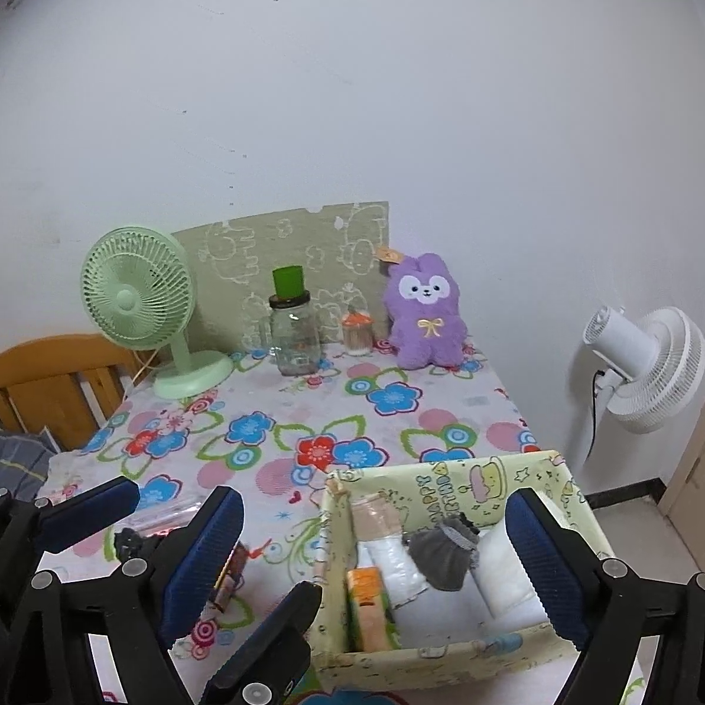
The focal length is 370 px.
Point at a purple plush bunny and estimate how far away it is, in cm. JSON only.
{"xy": [426, 314], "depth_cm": 60.5}
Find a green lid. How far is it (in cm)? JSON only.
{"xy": [289, 282], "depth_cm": 56.3}
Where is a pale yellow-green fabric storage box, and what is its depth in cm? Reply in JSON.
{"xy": [435, 656], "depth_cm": 14.9}
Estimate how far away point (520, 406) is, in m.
0.858
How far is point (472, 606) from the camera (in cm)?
25.4
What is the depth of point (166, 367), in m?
0.665
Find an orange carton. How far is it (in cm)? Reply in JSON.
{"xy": [367, 603], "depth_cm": 21.5}
